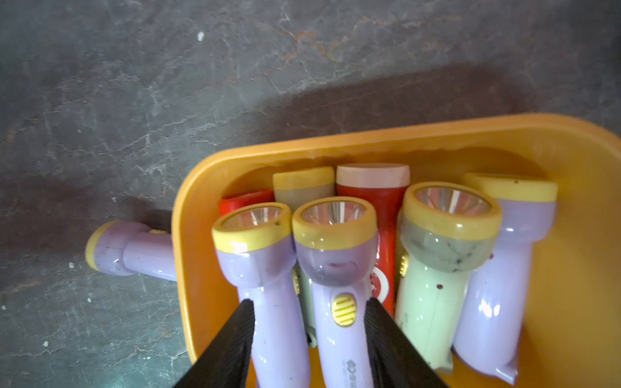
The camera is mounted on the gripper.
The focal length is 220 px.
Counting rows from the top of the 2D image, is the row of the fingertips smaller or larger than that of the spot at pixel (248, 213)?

larger

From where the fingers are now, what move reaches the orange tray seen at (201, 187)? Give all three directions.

left: 7.2 centimeters, up: 2.4 centimeters, forward: 6.8 centimeters

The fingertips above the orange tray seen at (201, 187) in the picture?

no

